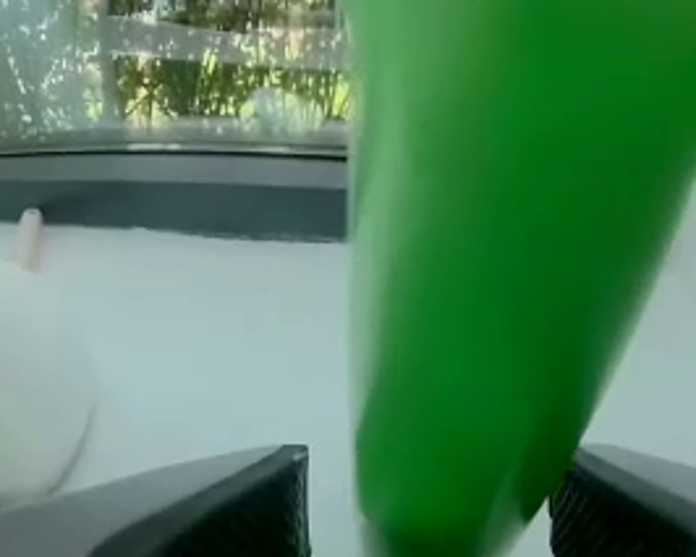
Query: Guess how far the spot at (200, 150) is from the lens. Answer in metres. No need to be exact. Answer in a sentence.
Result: Looking through the camera, the spot at (200, 150) is about 0.42 m away.
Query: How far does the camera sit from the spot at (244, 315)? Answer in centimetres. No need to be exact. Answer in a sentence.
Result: From where the picture was taken, the spot at (244, 315) is about 28 cm away.
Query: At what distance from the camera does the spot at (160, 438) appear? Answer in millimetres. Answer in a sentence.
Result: The spot at (160, 438) is at a depth of 204 mm.
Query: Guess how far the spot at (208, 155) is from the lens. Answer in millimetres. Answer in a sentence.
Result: The camera sees the spot at (208, 155) at a depth of 407 mm.
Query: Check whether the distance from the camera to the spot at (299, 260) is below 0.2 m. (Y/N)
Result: N
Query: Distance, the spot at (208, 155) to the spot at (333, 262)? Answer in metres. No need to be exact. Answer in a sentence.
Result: The actual distance between the spot at (208, 155) and the spot at (333, 262) is close to 0.20 m.
